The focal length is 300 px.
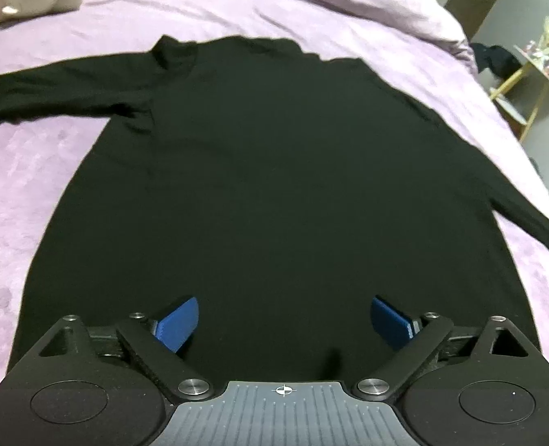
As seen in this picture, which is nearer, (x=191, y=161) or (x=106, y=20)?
(x=191, y=161)

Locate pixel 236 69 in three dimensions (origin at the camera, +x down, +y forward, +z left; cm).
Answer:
(-18.6, 33.5, 4.7)

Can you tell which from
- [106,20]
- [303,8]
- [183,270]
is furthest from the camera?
[303,8]

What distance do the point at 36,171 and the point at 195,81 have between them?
0.637 ft

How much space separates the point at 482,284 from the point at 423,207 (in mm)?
99

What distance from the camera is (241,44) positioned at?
0.37 metres

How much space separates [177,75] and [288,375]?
0.32 metres

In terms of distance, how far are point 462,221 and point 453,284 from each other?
8.7cm

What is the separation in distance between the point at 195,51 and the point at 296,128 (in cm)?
18.4

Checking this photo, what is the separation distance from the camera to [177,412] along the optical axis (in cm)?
5.3

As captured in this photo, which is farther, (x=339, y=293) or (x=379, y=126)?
(x=379, y=126)

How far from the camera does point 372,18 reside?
0.71 metres

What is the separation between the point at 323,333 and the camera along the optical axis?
7.24 inches

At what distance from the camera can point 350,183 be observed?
26.7 cm

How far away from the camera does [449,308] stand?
0.22m

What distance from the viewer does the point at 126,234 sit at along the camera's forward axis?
0.611 feet

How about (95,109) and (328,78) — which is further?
(328,78)

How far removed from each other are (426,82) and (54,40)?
681 millimetres

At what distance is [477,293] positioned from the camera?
0.23 m

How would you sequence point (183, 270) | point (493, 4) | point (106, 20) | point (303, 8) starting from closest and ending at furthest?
point (183, 270)
point (106, 20)
point (303, 8)
point (493, 4)

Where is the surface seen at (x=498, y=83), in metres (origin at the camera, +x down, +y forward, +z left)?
(-1.008, 1.572, -1.589)

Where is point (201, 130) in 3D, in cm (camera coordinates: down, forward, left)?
(-8.2, 25.9, 6.5)

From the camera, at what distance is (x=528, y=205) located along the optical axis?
1.202ft
